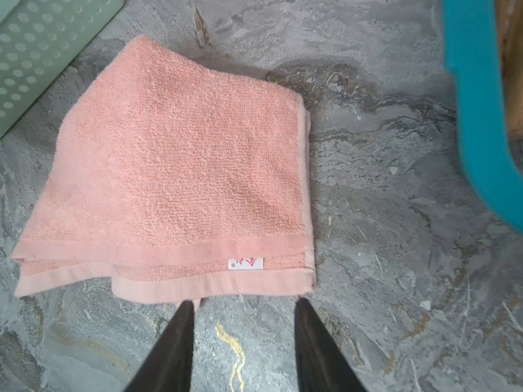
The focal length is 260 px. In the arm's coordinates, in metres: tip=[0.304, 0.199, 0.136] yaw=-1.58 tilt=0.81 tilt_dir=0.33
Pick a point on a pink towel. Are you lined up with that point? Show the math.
Pink towel: pixel (176, 192)
Where the gripper would land, going straight down: (291, 277)
Error right in the image: about -0.078 m
Error up in the image: about 0.059 m
Image right, in the arm's axes = (cos(yaw), sin(yaw)) = (cos(-1.58), sin(-1.58)) = (-0.009, -1.000)
Image up, in the arm's axes = (-sin(yaw), cos(yaw)) = (1.000, -0.009)
Move = error right * image right + error up * image up = -0.078 * (-0.009, -1.000) + 0.059 * (1.000, -0.009) = (0.060, 0.077) m
New position = tip + move = (0.304, 0.199) + (0.060, 0.077) = (0.364, 0.276) m
Distance to move = sqrt(0.060^2 + 0.077^2) = 0.098 m
Lined up (within 0.02 m)? 0.098 >= 0.02, so no
